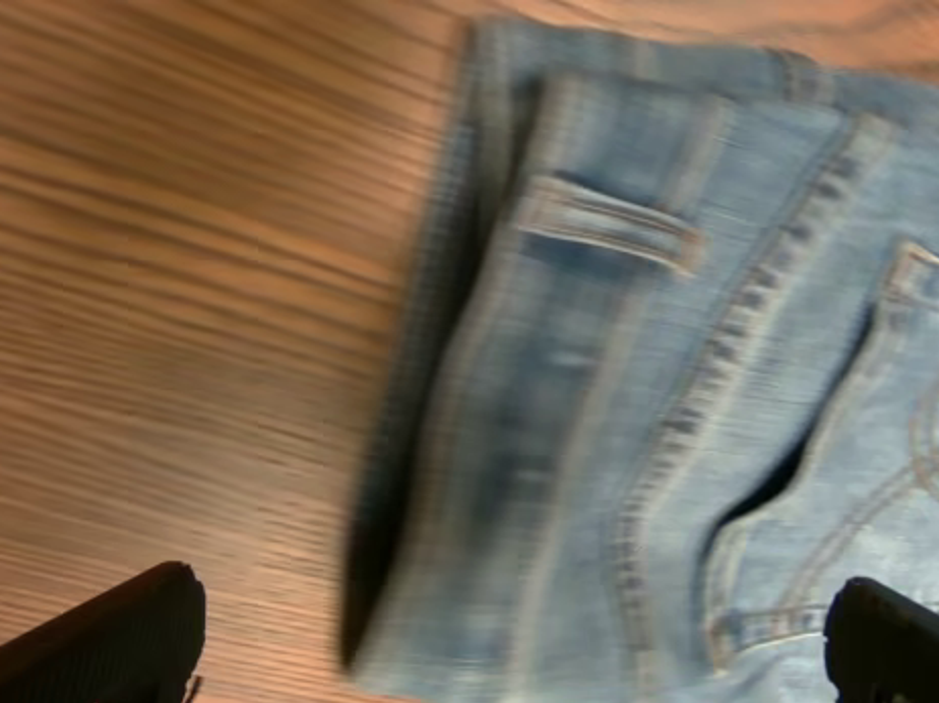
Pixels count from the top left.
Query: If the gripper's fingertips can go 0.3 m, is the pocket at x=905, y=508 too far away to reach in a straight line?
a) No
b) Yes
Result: a) No
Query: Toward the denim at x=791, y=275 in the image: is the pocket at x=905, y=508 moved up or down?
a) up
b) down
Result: a) up
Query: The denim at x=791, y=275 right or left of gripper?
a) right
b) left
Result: a) right
